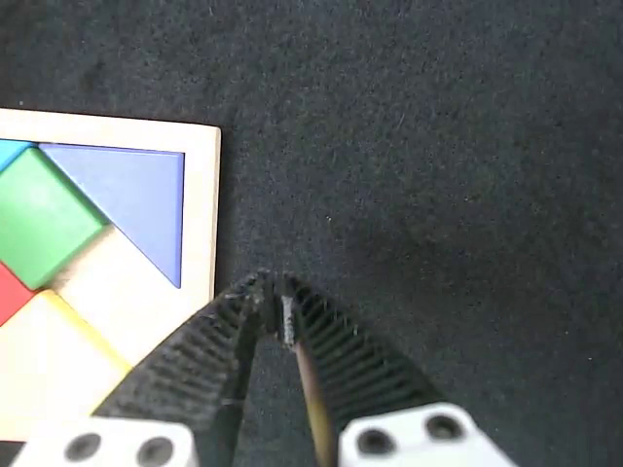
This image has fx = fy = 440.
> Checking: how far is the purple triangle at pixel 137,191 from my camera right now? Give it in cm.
It's about 14.8 cm away.
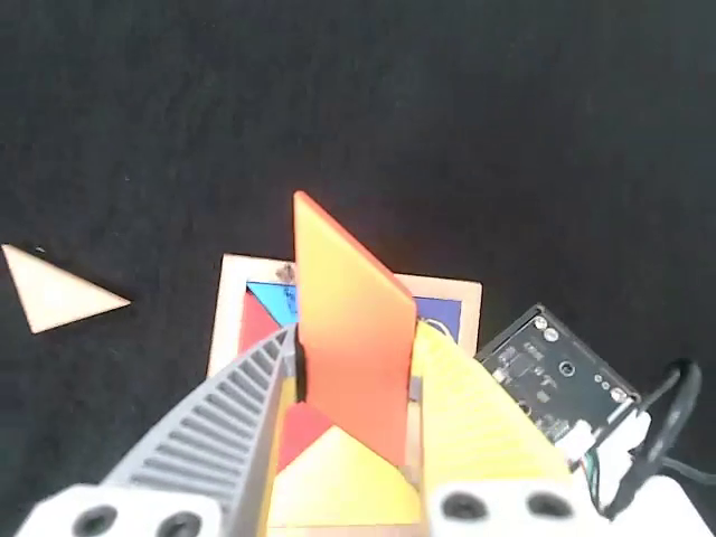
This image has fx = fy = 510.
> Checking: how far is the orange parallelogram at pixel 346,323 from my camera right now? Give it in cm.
It's about 12.3 cm away.
